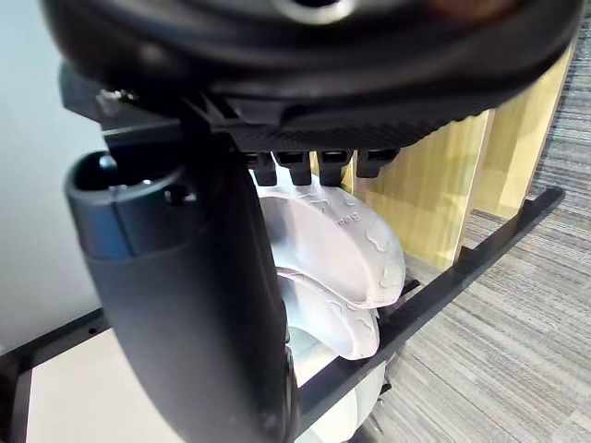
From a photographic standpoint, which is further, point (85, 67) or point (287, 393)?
point (287, 393)

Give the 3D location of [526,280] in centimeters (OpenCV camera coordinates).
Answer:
(46.6, 11.1, 57.1)

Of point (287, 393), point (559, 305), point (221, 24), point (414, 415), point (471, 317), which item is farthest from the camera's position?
point (414, 415)

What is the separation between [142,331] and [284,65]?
56 millimetres

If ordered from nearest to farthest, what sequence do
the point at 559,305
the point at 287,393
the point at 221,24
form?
the point at 221,24
the point at 287,393
the point at 559,305

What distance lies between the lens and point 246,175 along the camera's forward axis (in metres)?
0.07

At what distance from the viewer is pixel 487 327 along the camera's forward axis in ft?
2.26

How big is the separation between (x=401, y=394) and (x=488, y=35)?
140.1 cm

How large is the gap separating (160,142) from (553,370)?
33.67 inches

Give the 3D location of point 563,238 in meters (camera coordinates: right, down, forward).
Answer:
(0.474, 0.022, 0.496)

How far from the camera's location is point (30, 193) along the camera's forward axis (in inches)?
10.02

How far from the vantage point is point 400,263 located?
0.442 feet

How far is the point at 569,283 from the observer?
513 millimetres

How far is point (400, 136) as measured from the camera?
0.216 feet

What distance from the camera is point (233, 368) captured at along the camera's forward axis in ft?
0.20

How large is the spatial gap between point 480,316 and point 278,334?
79.2cm

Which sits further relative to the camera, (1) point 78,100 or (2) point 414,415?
(2) point 414,415

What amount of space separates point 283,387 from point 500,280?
707mm

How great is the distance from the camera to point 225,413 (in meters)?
0.06

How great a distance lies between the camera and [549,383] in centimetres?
60.9

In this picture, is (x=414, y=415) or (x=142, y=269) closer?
(x=142, y=269)

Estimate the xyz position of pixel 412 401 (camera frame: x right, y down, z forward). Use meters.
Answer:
(0.447, 0.712, 1.121)

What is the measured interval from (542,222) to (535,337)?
10.72 inches
